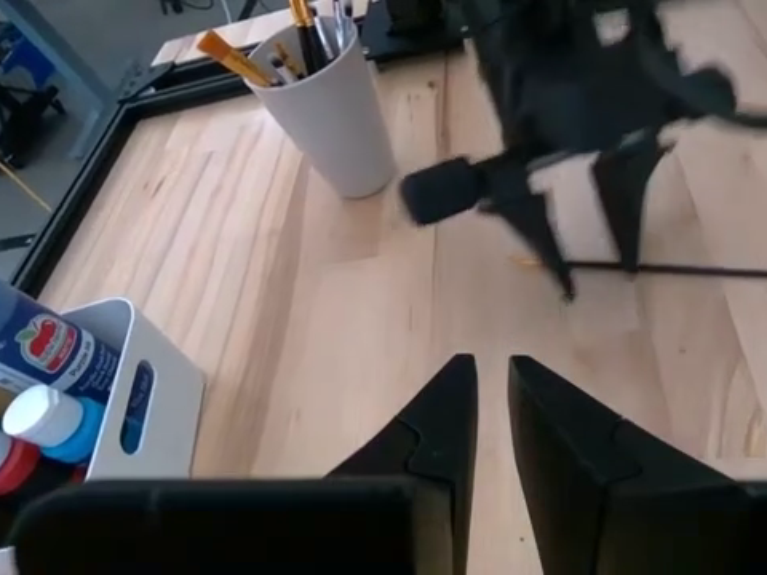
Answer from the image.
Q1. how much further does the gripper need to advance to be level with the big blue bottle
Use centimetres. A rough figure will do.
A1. Estimated 15cm.

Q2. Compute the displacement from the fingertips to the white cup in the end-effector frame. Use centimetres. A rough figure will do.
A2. You'd move 10cm left, 5cm up and 29cm forward.

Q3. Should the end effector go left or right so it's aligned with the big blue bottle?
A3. Left for the big blue bottle.

